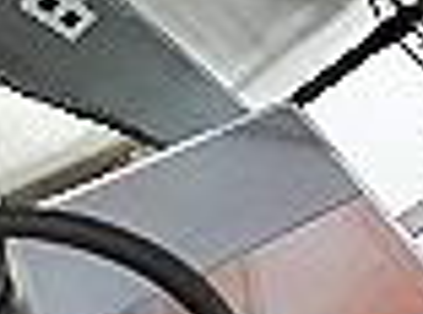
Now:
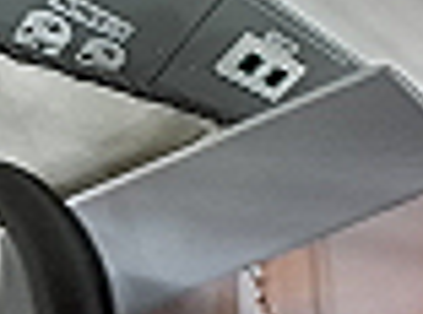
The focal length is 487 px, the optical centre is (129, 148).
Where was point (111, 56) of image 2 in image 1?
out of view
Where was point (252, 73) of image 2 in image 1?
[52, 13]
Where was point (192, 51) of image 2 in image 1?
out of view
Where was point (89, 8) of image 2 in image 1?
out of view
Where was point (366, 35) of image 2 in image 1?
out of view
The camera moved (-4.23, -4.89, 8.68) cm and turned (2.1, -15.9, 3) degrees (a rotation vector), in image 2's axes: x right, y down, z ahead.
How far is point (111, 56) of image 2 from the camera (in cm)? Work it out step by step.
Same point in image 1: out of view, so can't triangulate
Depth ≈ 31.5 cm
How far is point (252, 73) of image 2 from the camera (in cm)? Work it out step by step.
Same point in image 1: (52, 13)
Lens distortion: small
Without the rotation = (52, 13) rotated by (-2.1, 15.9, -3) degrees = (182, 34)
Parallax in x = 182 − 252 = -70 px
Pixels from centre = 182 − 129 = 53 px
Depth = (focal length × move right − pixels from centre × move ahead) / parallax = (487 × (-4.23) − 53 × 8.68) / (-70) = (-2060.01 − 460.04) / (-70) = -2520.05 / (-70) = 36.0 cm
